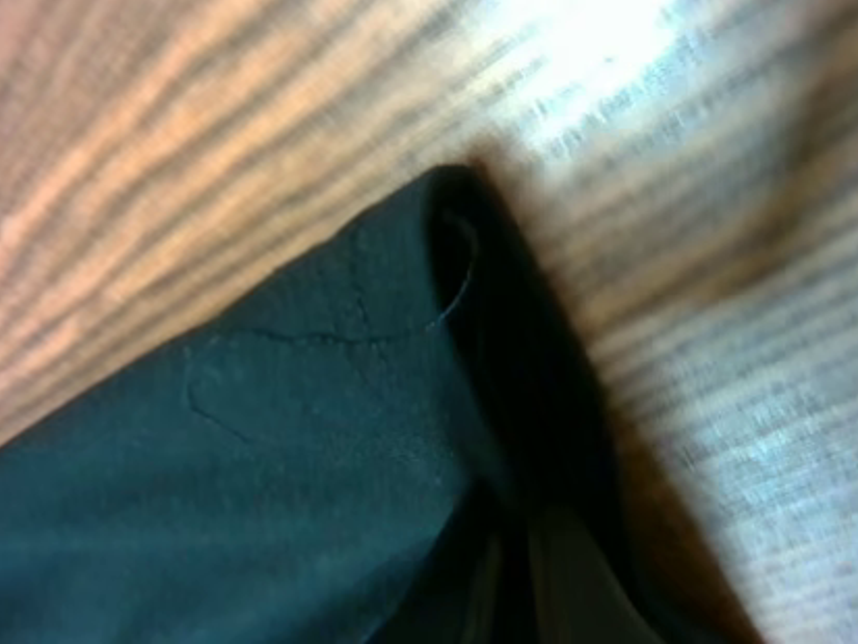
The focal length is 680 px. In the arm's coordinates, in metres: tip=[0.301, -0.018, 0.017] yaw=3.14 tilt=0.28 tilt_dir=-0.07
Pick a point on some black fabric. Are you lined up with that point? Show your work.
Black fabric: pixel (221, 507)
Going straight down, the gripper lands at: (554, 410)
Offset right in the image: about -0.077 m
Offset up in the image: about -0.043 m
Image right, in the arm's axes = (cos(yaw), sin(yaw)) = (cos(3.14), sin(3.14)) = (-1.000, 0.002)
Image up, in the arm's axes = (-sin(yaw), cos(yaw)) = (-0.002, -1.000)
Move = offset right * image right + offset up * image up = -0.077 * (-1.000, 0.002) + (-0.043) * (-0.002, -1.000) = (0.077, 0.043) m
Goal = tip + move = (0.301, -0.018) + (0.077, 0.043) = (0.378, 0.025) m
Distance to move = sqrt(0.077^2 + 0.043^2) = 0.088 m
Lined up (within 0.02 m)? 0.088 >= 0.02, so no
